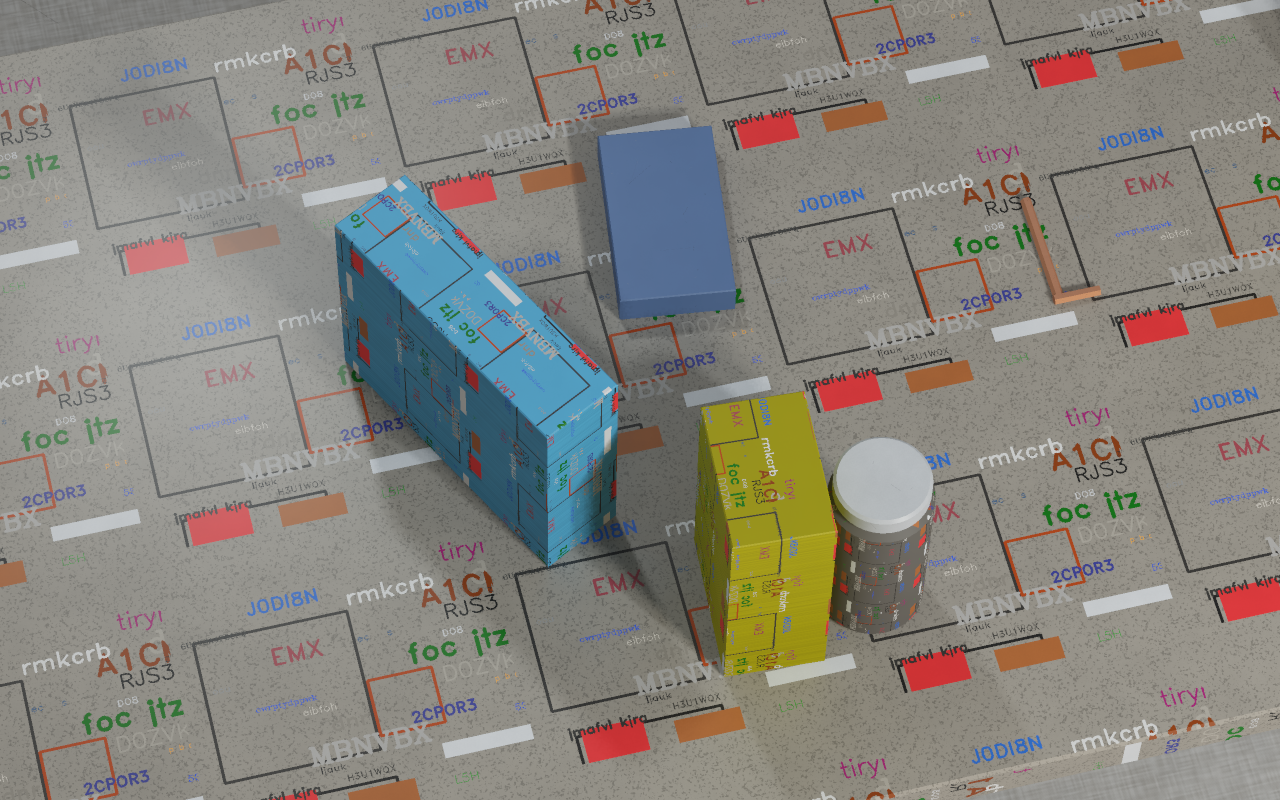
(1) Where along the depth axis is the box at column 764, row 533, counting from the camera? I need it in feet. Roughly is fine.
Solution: 9
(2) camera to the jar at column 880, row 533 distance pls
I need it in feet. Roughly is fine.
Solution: 10
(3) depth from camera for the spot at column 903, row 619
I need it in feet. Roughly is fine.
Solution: 10
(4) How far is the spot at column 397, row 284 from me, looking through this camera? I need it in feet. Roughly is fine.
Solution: 10
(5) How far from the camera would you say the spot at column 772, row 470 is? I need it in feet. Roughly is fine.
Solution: 9
